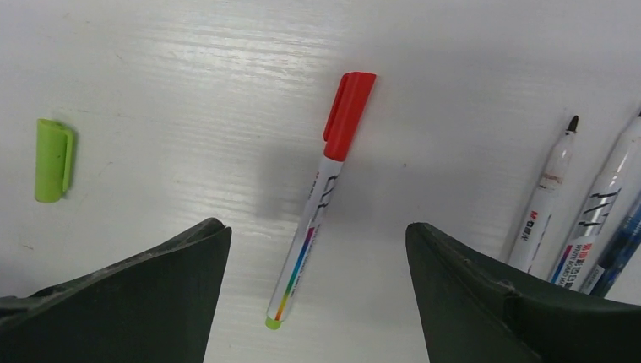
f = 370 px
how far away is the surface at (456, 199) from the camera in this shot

~179 millimeters

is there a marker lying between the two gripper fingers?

yes, there's a marker lying in the gap between them.

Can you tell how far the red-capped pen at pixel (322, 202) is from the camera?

~178 millimeters

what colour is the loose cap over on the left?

it's bright green.

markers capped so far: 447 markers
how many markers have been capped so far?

447 markers have been capped so far.

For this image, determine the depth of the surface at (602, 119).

~165 millimeters

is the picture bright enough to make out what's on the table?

yeah, the light is soft and even enough to see things clearly, with a bit of glare on the surface.

